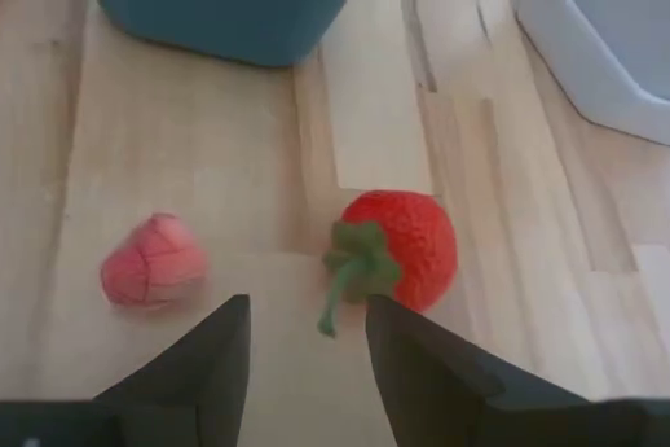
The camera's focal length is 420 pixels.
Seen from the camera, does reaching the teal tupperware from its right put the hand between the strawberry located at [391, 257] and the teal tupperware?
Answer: yes
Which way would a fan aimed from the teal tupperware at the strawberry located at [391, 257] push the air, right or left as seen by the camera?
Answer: right
